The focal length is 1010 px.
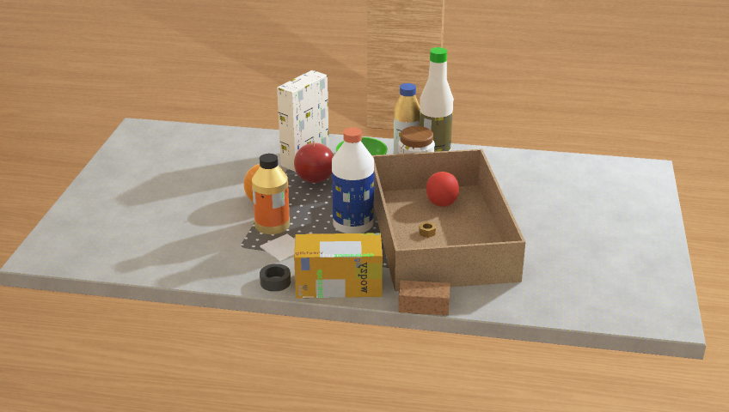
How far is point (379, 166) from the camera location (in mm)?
1773

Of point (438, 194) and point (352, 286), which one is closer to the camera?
point (352, 286)

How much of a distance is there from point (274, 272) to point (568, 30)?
3.62 metres

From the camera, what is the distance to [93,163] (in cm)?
189.4

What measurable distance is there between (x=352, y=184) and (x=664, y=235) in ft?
1.74

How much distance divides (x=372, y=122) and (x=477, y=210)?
2.28 meters

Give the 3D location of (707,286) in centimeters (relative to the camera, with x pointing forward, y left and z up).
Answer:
(310.1, -105.6, -24.8)

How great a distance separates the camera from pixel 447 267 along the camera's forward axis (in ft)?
5.04

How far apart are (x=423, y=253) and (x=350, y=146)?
0.23 m

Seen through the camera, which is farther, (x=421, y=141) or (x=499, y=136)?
(x=499, y=136)

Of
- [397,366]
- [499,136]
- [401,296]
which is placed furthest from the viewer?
[499,136]

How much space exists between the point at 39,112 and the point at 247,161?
250.5 cm

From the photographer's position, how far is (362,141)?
6.328ft

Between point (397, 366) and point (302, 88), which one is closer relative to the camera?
point (302, 88)

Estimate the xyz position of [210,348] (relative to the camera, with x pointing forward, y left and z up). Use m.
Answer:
(2.851, 0.437, -0.403)

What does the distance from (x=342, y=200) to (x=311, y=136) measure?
0.818 feet

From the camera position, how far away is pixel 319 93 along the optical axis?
1842mm

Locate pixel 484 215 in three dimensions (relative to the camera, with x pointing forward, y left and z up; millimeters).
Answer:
(1729, -206, -17)

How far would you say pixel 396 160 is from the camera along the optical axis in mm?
1771

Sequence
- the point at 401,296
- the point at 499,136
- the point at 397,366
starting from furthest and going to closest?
the point at 499,136 → the point at 397,366 → the point at 401,296

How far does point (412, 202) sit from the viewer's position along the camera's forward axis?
1768 millimetres

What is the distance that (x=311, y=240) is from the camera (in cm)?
153.3

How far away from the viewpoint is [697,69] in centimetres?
448.6
